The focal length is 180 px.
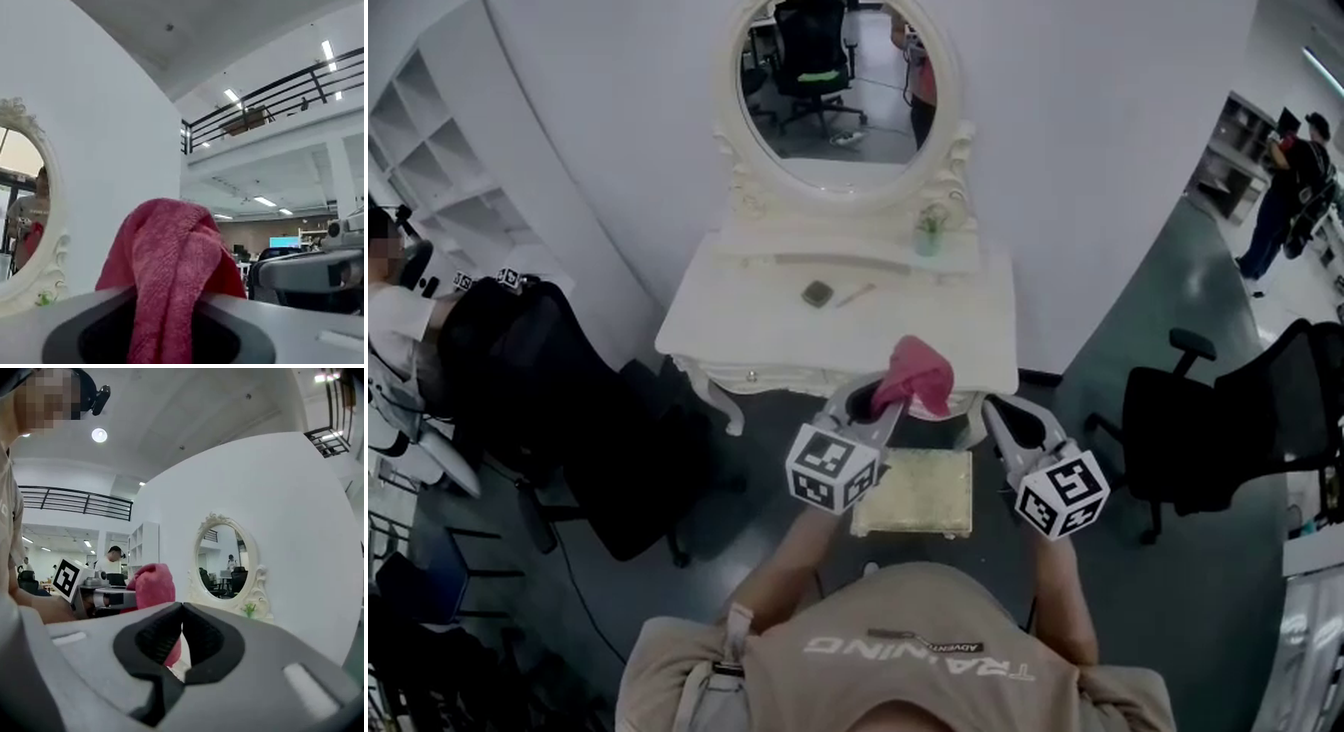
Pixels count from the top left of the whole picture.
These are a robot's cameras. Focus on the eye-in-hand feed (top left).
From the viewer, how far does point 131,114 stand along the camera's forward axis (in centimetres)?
100.2

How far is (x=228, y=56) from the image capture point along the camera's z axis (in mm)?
4027

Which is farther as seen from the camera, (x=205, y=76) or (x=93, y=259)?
(x=205, y=76)

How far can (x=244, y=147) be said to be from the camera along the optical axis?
9.933 feet

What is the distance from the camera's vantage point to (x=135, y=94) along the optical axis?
1.06 metres

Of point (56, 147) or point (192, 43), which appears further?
point (192, 43)

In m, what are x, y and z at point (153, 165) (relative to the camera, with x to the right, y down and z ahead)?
(-0.165, -0.097, 1.055)

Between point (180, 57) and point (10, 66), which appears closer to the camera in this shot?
point (10, 66)

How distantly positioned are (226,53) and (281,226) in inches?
237.42

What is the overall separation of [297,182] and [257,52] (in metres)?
3.25

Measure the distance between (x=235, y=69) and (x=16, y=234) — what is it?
18.317ft

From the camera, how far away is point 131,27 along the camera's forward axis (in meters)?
3.65

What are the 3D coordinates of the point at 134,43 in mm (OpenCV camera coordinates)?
(-1130, -3706, 4108)

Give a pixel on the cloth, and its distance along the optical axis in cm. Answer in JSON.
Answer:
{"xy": [171, 264], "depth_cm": 8.4}

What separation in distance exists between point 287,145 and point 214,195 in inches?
115.96

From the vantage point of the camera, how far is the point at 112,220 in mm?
786

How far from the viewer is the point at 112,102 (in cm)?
91.4

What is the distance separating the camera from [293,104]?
3006mm
